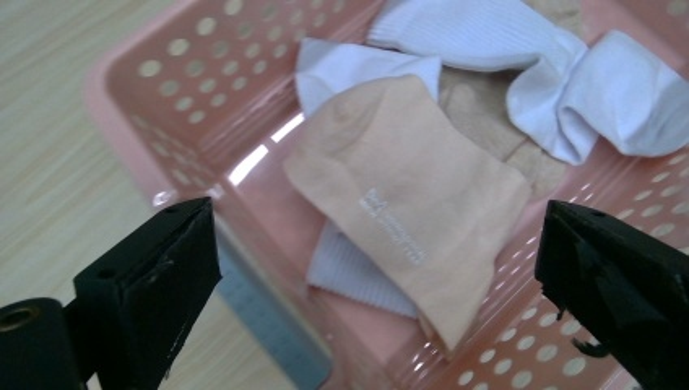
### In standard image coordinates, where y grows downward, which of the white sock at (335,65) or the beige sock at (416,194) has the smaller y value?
The white sock.

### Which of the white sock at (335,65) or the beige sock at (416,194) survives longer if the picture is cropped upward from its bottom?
The white sock.

